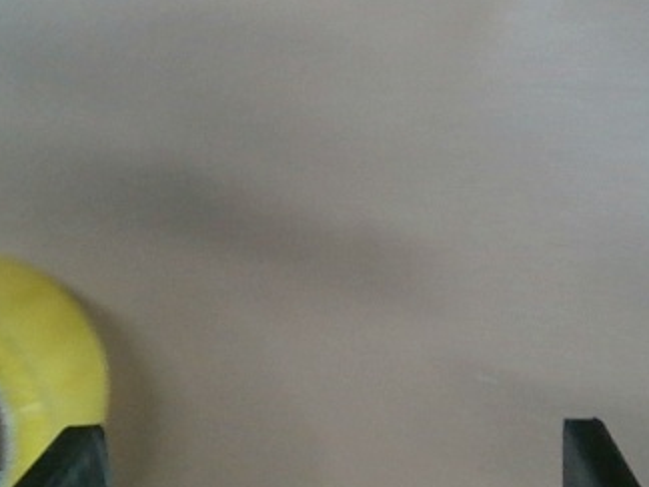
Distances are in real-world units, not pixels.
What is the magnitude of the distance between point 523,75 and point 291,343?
13.9cm

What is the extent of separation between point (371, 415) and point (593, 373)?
0.090m

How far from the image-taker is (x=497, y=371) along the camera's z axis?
0.310 m

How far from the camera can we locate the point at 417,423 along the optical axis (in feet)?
1.039

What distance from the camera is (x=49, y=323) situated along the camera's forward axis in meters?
0.298

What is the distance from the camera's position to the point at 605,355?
11.97 inches

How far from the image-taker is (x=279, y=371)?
1.043 feet

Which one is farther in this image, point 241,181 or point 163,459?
point 163,459

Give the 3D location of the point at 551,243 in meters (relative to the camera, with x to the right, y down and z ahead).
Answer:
(0.088, 0.000, 0.297)

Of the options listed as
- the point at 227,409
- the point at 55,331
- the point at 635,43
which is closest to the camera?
the point at 635,43

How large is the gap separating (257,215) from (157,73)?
2.63 inches

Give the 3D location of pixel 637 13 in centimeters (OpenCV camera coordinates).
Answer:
(11.8, -8.6, 27.6)

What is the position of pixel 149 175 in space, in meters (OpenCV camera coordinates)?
(-0.068, -0.027, 0.307)

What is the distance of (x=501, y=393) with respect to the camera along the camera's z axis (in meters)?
0.311

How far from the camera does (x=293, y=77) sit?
0.293 m

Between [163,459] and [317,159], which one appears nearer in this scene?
[317,159]

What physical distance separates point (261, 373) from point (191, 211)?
0.070 metres

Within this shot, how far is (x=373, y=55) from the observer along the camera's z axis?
0.288 meters

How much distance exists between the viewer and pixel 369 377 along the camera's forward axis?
315 mm

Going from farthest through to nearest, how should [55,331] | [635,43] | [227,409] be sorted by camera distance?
[227,409]
[55,331]
[635,43]

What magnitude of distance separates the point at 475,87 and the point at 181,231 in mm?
127
